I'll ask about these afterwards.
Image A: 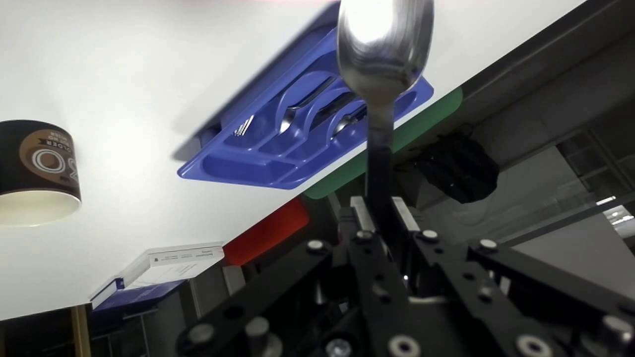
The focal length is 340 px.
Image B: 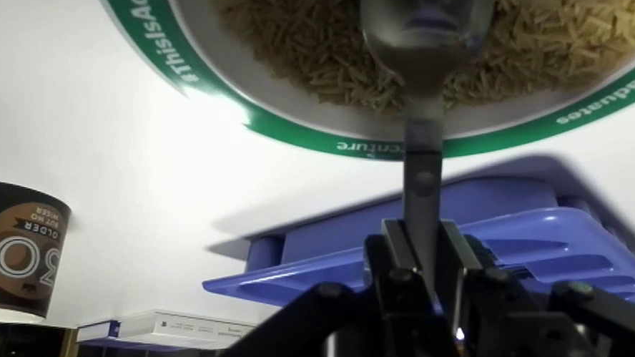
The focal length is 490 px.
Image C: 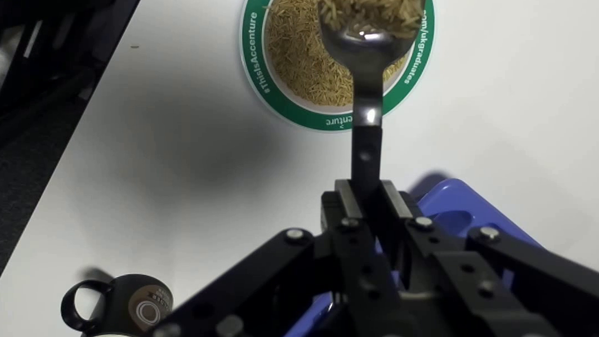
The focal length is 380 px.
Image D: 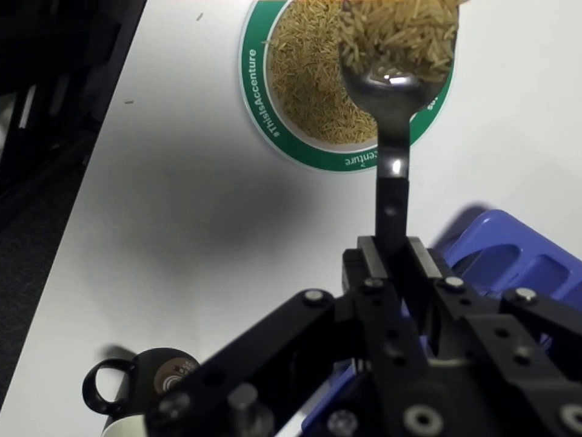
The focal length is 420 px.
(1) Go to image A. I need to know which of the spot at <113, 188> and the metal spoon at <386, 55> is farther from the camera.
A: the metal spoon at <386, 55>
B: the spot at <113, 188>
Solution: B
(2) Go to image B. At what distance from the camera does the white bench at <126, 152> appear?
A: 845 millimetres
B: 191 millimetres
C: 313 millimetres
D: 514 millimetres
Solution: C
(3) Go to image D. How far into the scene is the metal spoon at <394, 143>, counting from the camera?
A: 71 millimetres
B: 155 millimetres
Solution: B
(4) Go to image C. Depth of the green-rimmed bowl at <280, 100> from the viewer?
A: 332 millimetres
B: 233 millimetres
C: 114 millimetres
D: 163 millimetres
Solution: A
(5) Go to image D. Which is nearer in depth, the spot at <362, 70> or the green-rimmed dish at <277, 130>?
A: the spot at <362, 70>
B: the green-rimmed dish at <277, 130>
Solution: A
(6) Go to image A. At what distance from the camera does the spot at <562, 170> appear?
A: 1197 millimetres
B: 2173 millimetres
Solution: B
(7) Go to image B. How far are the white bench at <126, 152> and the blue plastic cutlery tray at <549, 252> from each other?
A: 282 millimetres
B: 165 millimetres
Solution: A
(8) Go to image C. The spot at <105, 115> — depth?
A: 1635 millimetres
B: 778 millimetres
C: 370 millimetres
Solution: C
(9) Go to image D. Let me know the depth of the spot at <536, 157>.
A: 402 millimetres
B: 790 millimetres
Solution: A
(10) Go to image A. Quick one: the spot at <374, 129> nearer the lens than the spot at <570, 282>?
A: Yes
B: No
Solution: B
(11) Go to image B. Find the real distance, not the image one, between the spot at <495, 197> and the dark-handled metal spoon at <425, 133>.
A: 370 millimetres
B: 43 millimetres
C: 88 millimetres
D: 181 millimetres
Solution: D
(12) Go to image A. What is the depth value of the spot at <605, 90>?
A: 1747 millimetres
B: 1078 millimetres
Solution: A
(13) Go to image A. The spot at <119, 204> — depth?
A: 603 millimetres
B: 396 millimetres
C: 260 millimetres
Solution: A
